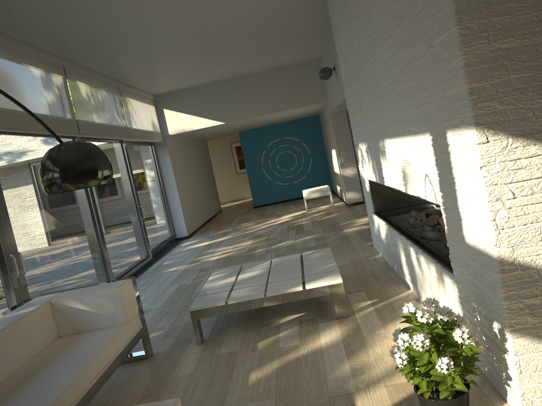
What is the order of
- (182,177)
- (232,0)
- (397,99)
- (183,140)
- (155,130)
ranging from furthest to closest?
(183,140) > (182,177) > (155,130) > (232,0) > (397,99)

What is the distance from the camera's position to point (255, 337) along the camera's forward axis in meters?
3.62

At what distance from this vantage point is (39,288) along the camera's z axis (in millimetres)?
4519

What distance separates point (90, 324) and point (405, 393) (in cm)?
221

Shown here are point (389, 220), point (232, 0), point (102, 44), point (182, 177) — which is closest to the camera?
point (389, 220)

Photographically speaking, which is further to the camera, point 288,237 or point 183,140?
point 183,140

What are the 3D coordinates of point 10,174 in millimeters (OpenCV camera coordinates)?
(-2458, -210, 4425)

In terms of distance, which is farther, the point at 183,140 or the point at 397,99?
the point at 183,140

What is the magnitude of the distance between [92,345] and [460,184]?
8.02 feet

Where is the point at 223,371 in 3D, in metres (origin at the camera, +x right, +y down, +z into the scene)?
(-0.32, 1.17, 3.13)

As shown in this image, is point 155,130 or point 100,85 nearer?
point 100,85

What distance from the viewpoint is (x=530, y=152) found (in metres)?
1.93

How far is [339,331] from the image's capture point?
3.41m

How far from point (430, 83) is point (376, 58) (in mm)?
1251

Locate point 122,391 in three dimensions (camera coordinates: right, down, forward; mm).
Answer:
(-996, 1309, 3147)

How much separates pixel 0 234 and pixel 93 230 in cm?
186

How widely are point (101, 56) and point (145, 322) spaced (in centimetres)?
387

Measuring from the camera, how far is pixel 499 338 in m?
2.11

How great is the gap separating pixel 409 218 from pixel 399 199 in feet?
2.17

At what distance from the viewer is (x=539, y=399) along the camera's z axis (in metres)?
2.04

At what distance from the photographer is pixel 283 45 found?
7.59 meters

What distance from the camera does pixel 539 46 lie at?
74.8 inches

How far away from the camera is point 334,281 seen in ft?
11.8
